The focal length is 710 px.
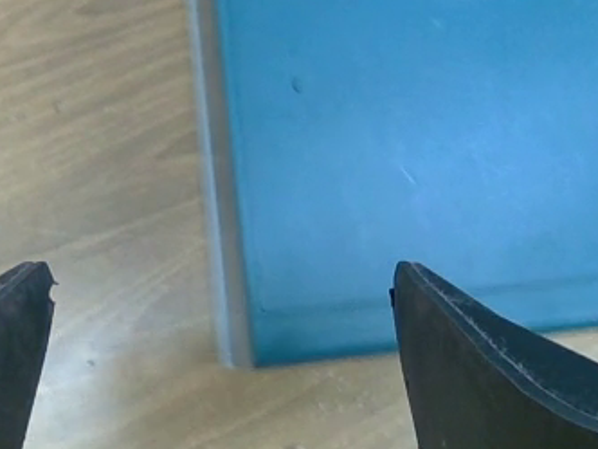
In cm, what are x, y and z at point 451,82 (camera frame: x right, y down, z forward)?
(4.9, -4.6, 22.9)

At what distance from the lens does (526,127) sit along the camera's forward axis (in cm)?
23.1

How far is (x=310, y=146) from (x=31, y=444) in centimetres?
21.8

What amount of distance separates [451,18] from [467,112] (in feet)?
0.108

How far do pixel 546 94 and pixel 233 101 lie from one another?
0.338ft

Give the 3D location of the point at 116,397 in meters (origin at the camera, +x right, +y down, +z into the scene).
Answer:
(-0.090, 0.085, 0.344)

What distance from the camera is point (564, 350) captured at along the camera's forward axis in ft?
0.331

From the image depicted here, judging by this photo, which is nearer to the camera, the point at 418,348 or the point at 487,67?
the point at 418,348

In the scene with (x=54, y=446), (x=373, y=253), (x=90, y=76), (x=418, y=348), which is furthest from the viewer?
(x=90, y=76)

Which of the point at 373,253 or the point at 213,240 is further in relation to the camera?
the point at 213,240

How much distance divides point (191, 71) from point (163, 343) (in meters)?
0.147

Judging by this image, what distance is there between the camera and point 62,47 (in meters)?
0.372

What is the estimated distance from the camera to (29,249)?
1.147 feet

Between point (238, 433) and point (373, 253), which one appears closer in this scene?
point (373, 253)

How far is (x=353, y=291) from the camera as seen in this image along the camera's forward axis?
21.0cm

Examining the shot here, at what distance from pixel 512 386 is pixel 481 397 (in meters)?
0.012

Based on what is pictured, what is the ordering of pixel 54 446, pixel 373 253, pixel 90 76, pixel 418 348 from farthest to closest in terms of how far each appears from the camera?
pixel 90 76 → pixel 54 446 → pixel 373 253 → pixel 418 348

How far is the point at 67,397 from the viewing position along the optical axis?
0.340m

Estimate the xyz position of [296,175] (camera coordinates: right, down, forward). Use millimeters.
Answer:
(-1, -15, 214)

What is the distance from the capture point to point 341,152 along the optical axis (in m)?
0.218

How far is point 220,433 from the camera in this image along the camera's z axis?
0.350m

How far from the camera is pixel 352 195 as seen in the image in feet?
0.708
